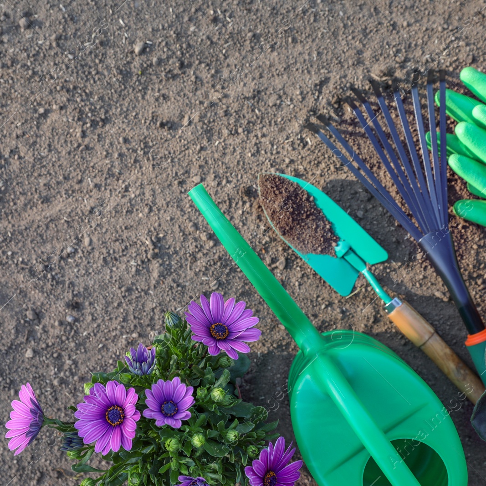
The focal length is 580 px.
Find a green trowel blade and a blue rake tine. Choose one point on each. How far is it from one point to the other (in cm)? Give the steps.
Green trowel blade: at (345, 234), depth: about 59.5 cm
Blue rake tine: at (434, 149), depth: about 57.8 cm
Gap across the image: about 12.1 cm
Depth gap = 59.5 - 57.8 = 1.7 cm
Straight-line distance = sqrt(gap across the image^2 + depth gap^2) = sqrt(12.1^2 + 1.7^2) = 12.2 cm
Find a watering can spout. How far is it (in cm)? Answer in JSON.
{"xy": [258, 274], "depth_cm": 47.6}
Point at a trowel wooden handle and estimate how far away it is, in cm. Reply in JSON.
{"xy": [437, 350], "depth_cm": 57.4}
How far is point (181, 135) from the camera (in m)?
0.620
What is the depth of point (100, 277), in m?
0.612
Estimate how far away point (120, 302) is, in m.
0.609
